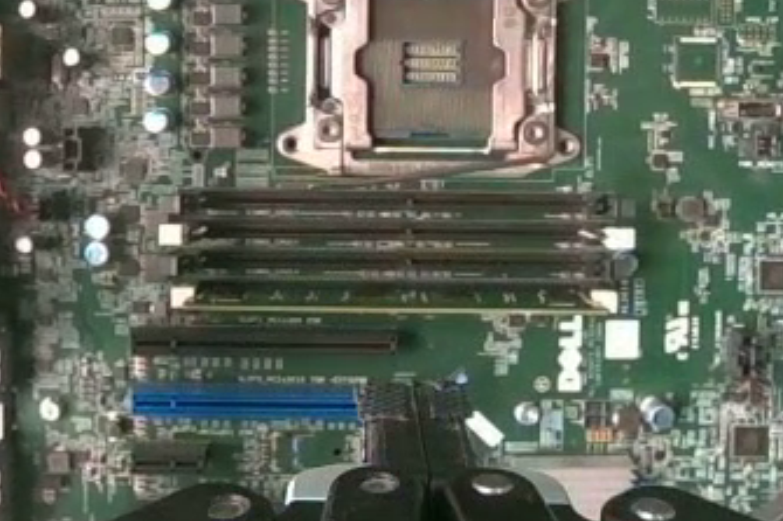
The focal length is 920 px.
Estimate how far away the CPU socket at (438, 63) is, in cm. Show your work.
Actual size: about 8.3 cm
Edge pixels: (308, 61), (553, 65)
Apparent size = sqrt((553 - 308)^2 + (65 - 61)^2) = 245 px
Distance from the camera = focal length * actual size / apparent size = 920 * 8.3 / 245 = 31.2 cm
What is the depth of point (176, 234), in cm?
29.8
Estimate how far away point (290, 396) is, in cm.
31.2
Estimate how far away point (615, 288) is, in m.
0.316
